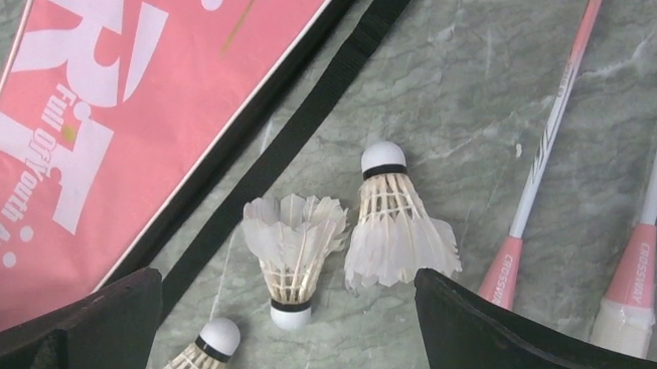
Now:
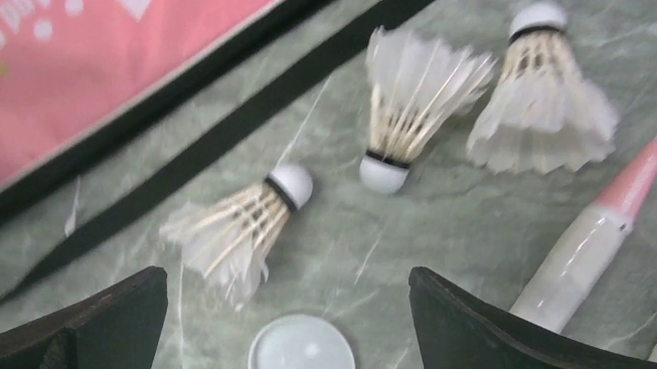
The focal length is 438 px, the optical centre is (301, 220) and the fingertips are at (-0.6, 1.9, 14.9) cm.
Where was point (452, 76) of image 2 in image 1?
[304, 241]
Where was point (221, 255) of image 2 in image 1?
out of view
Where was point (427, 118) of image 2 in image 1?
[303, 270]
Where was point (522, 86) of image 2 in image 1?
[367, 233]
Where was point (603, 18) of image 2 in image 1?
[442, 133]
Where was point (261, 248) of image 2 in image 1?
out of view
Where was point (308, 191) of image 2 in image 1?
[235, 339]
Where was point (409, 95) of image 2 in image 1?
[280, 261]
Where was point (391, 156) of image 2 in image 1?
[288, 302]
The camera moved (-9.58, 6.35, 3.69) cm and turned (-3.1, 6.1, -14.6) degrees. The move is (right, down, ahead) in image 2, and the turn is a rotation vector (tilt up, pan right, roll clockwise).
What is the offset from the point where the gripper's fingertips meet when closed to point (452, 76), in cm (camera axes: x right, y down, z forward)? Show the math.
Match in image 1: (304, 241)
Lens distortion: small
With the camera's turn undone = (304, 241) rotated by (3.1, -6.1, 14.6) degrees = (255, 212)
Shift in x = 255 − 452 = -197 px
Pixels from centre = 255 − 301 = -46 px
Depth = (focal length × move right − pixels from centre × move ahead) / shift = (438 × (-9.58) − (-46) × 3.69) / (-197) = (-4196.04 − (-169.74)) / (-197) = -4026.3 / (-197) = 20.4 cm
Right of the camera = (x − centre x) × depth / focal length = (452 − 301) × 20.4 / 438 = 7.0 cm
Down from the camera = (y − centre y) × depth / focal length = (76 − 220) × 20.4 / 438 = -6.7 cm
Offset = (right, down, depth) − fingertips = (7.0, -6.7, 20.4) − (-0.6, 1.9, 14.9) = (7.6, -8.6, 5.5) cm
If I closed now, would that point be between the fingertips? no
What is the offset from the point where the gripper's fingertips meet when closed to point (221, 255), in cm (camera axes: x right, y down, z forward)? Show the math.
Match in image 1: out of view, so can't triangulate
Depth by eye ≈ 22.1 cm
Right of the camera = (x − centre x) × depth / focal length = (221 − 301) × 22.1 / 438 = -4.0 cm
Down from the camera = (y − centre y) × depth / focal length = (255 − 220) × 22.1 / 438 = 1.8 cm
Offset = (right, down, depth) − fingertips = (-4.0, 1.8, 22.1) − (-0.6, 1.9, 14.9) = (-3.4, -0.1, 7.2) cm
If I closed now, would that point be between the fingertips? no
